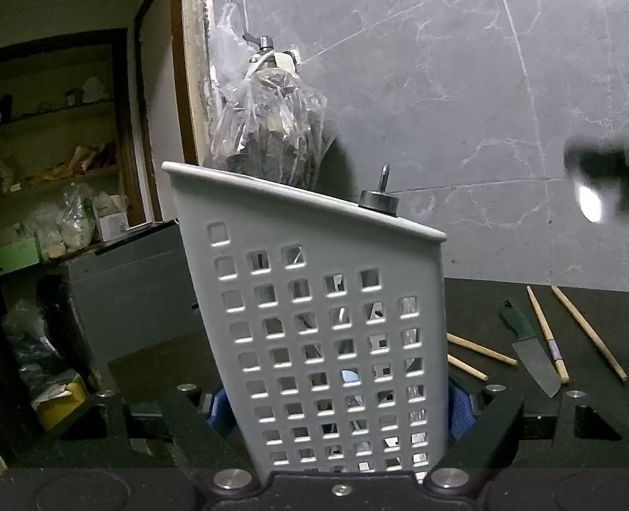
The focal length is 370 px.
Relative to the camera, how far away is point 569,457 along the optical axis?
0.050 metres

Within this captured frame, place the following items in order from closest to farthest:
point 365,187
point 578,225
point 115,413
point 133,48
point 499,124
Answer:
point 115,413 → point 578,225 → point 499,124 → point 365,187 → point 133,48

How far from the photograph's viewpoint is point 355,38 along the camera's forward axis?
0.577 meters

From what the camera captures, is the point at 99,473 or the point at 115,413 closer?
the point at 99,473

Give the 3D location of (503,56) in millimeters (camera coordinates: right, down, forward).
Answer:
(243, -273, 397)

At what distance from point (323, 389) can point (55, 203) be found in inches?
79.31

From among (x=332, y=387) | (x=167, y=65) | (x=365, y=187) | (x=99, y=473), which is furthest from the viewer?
(x=167, y=65)

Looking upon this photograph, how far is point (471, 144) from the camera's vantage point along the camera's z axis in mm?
472

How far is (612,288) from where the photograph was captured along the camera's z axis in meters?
0.353

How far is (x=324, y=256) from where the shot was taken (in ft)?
0.310

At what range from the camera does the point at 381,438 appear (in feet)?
0.337

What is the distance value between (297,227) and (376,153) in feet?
1.814

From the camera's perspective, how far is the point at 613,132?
314 mm

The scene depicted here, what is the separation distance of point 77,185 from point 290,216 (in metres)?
1.993

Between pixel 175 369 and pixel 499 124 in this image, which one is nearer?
pixel 175 369

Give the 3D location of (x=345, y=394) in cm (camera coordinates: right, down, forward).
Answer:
(0.9, 4.0, 10.2)

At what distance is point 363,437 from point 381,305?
0.043 m

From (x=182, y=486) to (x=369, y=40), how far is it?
2.155ft

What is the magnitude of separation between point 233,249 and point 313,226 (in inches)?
0.86

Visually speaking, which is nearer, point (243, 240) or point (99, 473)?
point (99, 473)

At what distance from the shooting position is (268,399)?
10.3 cm

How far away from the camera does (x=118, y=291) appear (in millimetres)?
992

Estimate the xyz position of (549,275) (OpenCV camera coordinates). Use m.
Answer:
(0.310, 0.022, 0.423)
